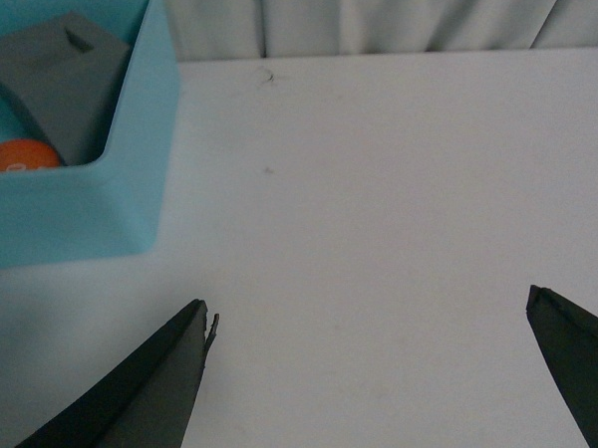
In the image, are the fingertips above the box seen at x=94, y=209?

No.

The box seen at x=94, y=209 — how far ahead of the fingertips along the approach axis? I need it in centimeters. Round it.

14 cm.

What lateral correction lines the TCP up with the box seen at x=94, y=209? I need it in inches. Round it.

Left: 6 in.

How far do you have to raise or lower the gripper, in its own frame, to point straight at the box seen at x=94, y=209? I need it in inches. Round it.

Down: 2 in.

